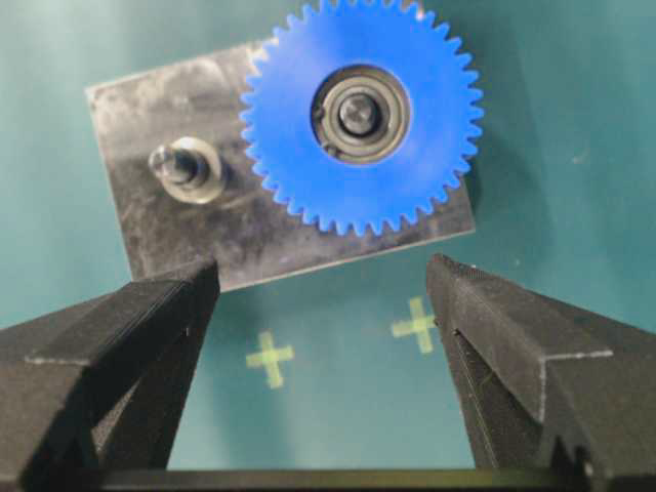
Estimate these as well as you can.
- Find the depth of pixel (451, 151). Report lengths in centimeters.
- About 23 centimeters
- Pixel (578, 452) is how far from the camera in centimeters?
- About 8 centimeters
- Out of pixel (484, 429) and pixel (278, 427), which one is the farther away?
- Pixel (278, 427)
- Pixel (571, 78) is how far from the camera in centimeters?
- About 29 centimeters
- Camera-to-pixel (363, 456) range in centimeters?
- About 30 centimeters
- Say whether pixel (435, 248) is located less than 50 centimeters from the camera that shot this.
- Yes
